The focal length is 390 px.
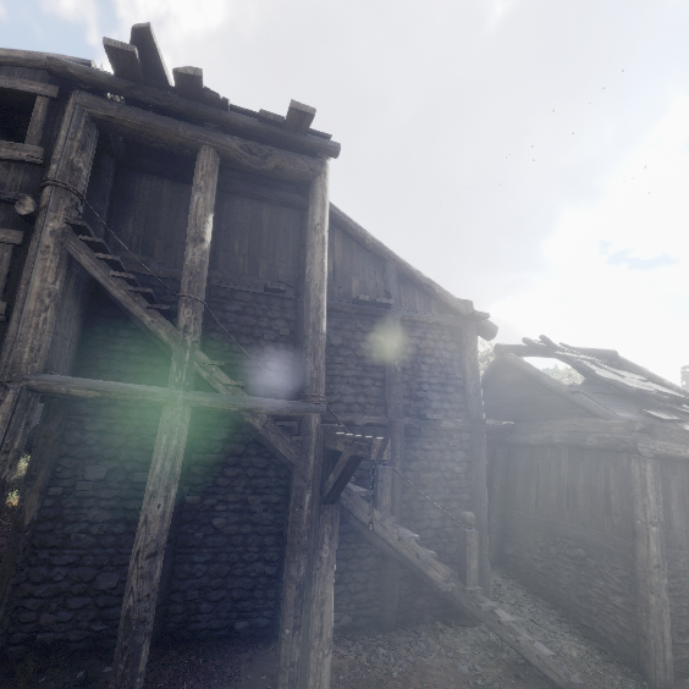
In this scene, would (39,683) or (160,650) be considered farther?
(160,650)

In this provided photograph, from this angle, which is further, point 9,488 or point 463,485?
point 463,485

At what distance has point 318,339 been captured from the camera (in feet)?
24.4

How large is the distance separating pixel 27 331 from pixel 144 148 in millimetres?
5611

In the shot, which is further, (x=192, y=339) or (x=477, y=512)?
(x=477, y=512)

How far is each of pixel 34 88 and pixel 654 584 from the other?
51.1 feet

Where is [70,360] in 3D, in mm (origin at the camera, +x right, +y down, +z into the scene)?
(-5329, 331, 7525)

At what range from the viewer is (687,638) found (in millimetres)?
8573

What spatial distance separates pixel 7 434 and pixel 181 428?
2.35 meters

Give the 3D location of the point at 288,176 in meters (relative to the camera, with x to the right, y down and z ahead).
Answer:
(-1.14, -3.44, 8.14)

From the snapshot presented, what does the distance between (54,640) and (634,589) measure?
472 inches

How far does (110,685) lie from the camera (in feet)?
17.7

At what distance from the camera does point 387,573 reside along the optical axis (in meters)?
8.95

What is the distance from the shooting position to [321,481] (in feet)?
14.9

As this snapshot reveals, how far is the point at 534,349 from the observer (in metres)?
14.6

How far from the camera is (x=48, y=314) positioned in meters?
6.18

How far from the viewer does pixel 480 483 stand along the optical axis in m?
10.2

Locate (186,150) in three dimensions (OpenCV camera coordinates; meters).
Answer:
(-3.06, -3.73, 7.64)

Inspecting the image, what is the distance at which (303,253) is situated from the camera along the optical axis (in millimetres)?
10100

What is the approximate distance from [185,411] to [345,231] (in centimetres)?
649

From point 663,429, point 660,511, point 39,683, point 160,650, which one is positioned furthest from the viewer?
point 663,429

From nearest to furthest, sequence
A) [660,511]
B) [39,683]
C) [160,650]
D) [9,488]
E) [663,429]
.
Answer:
[9,488] → [39,683] → [160,650] → [660,511] → [663,429]

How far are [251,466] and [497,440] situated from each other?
9464 mm
